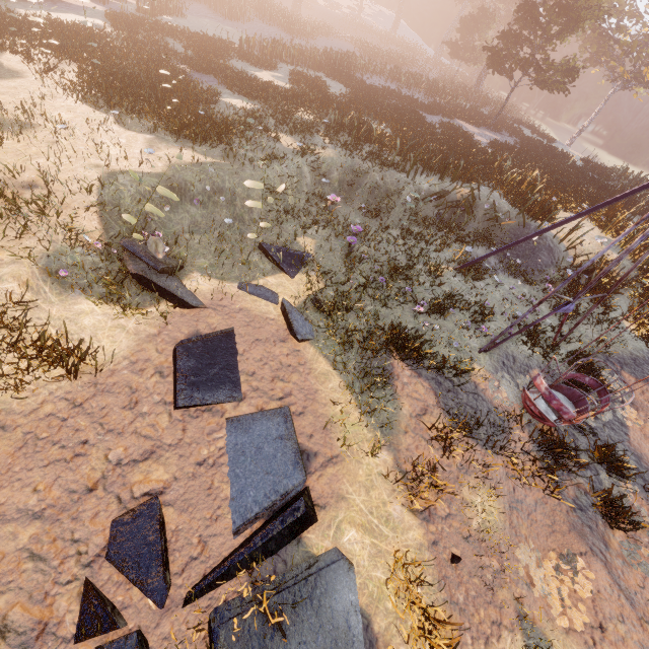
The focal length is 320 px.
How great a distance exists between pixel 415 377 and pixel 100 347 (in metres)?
6.18

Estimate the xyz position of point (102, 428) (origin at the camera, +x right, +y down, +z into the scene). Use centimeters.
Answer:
(-330, 155, 484)

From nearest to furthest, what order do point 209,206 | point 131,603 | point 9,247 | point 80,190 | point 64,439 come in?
point 131,603
point 64,439
point 9,247
point 80,190
point 209,206

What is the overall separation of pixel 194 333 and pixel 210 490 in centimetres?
298

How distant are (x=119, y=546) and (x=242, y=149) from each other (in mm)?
10692

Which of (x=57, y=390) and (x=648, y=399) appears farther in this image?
(x=648, y=399)

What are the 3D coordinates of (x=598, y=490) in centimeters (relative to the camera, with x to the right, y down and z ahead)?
(574, 347, 679)

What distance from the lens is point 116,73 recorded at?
11.2 meters

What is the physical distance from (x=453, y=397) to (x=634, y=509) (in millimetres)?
4245

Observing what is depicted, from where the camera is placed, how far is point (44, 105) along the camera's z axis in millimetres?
9273

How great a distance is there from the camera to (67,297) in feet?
20.3

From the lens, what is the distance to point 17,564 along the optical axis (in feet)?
11.7

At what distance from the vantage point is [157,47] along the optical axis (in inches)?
616

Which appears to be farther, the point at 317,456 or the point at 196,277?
the point at 196,277

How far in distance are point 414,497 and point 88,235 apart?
8117 millimetres

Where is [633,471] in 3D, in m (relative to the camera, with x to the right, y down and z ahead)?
(6.94, 3.29, 7.30)

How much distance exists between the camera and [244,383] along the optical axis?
596 centimetres

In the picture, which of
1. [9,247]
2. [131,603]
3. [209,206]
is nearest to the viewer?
[131,603]

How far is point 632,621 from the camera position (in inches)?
200

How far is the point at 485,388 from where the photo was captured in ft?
24.9

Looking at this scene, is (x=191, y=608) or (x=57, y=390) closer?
(x=191, y=608)

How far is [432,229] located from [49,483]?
13.1m

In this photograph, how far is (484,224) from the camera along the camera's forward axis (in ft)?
45.1
